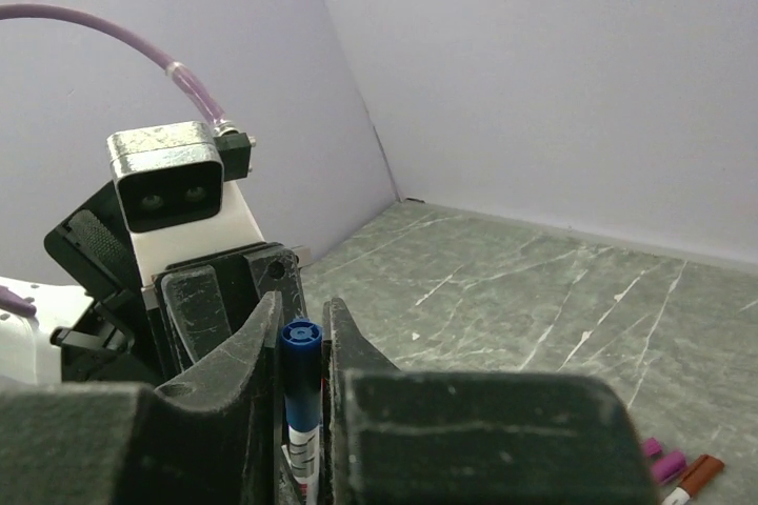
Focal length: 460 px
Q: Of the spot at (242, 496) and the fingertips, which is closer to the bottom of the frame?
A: the spot at (242, 496)
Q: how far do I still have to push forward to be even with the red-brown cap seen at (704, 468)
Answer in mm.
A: approx. 19mm
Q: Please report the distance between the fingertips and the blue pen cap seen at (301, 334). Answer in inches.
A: approx. 1.0in
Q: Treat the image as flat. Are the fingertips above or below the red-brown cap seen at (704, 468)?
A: above
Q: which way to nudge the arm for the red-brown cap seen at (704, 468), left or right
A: right
